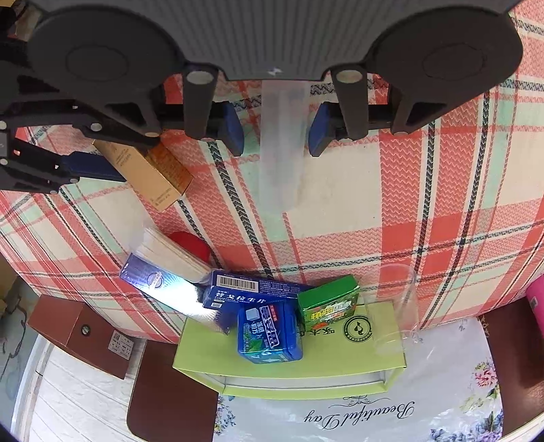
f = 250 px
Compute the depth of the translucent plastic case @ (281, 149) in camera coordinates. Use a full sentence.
The translucent plastic case @ (281, 149) is at a depth of 15.3 centimetres.
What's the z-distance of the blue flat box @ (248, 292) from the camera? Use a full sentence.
The camera is separated from the blue flat box @ (248, 292) by 22.9 centimetres.
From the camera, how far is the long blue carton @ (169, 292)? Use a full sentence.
In camera coordinates, the long blue carton @ (169, 292) has a depth of 24.9 centimetres.
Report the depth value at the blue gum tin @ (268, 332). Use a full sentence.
In camera coordinates, the blue gum tin @ (268, 332) has a depth of 21.9 centimetres.
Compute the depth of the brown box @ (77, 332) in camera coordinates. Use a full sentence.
By my estimate, the brown box @ (77, 332) is 33.9 centimetres from the camera.
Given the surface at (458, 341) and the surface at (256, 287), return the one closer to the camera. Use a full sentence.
Between the surface at (458, 341) and the surface at (256, 287), the lens is nearest to the surface at (256, 287).
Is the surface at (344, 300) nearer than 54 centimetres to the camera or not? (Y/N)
Y
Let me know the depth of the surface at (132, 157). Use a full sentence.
The surface at (132, 157) sits 15.1 centimetres from the camera.
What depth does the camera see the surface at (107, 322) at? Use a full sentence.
From the viewpoint of this photo, the surface at (107, 322) is 42.4 centimetres away.
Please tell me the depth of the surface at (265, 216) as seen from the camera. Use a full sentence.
The surface at (265, 216) has a depth from the camera of 20.5 centimetres.
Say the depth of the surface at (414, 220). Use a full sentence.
Looking through the camera, the surface at (414, 220) is about 19.5 centimetres away.
